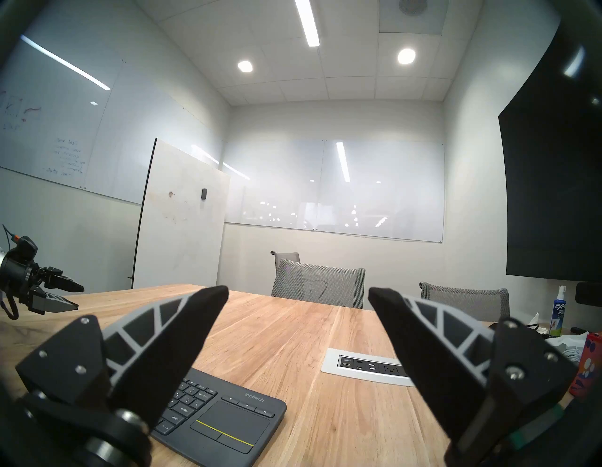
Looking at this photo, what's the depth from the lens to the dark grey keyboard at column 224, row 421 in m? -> The distance from the camera to the dark grey keyboard at column 224, row 421 is 0.24 m.
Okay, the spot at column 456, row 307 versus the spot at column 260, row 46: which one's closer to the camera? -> From the camera's viewpoint, the closer of the spot at column 456, row 307 and the spot at column 260, row 46 is the spot at column 456, row 307.
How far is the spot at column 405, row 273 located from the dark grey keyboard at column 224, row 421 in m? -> A string stretched from the spot at column 405, row 273 to the dark grey keyboard at column 224, row 421 would measure 2.69 m.
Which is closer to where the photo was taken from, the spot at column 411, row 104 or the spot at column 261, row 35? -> Between the spot at column 411, row 104 and the spot at column 261, row 35, the one that comes first in depth is the spot at column 261, row 35.
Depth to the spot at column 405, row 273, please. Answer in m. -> The spot at column 405, row 273 appears at a camera distance of 2.56 m.
